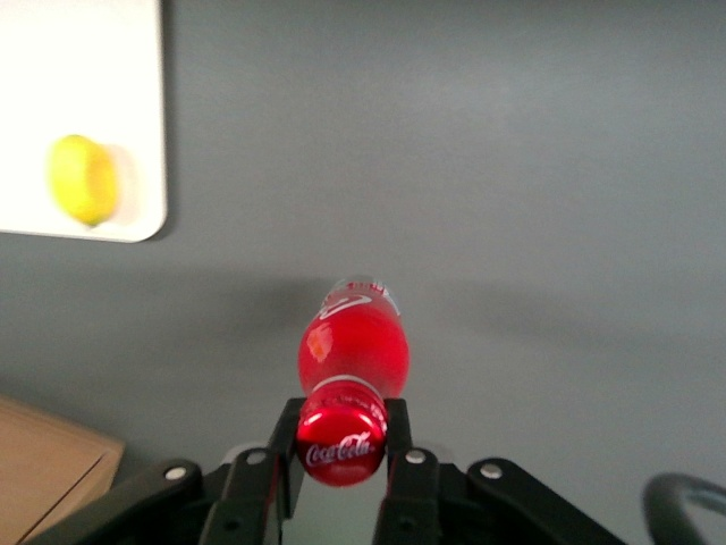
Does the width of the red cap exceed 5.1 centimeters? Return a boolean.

false

